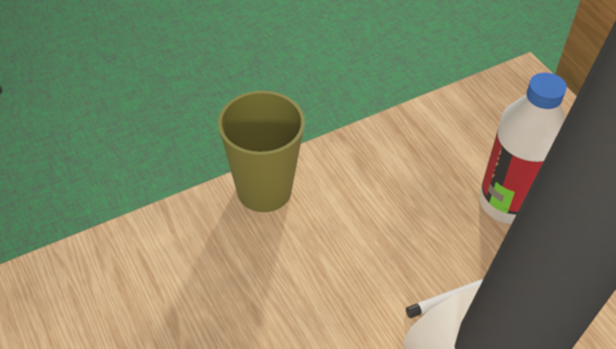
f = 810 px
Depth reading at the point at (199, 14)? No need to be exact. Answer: 223 cm
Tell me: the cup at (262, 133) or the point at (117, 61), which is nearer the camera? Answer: the cup at (262, 133)
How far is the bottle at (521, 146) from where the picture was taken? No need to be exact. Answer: 69 cm
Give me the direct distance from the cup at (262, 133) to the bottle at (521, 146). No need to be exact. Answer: 24 cm
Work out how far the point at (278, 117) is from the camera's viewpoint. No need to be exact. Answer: 75 cm
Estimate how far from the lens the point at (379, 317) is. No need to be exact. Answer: 71 cm
